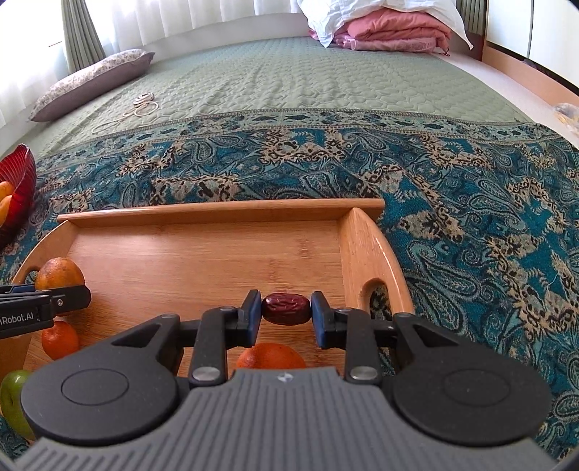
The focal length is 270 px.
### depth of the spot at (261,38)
118 cm.

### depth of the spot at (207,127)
41 cm.

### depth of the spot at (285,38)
117 cm.

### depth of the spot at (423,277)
19 cm.

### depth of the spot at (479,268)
19 cm.

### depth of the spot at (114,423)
3 cm.

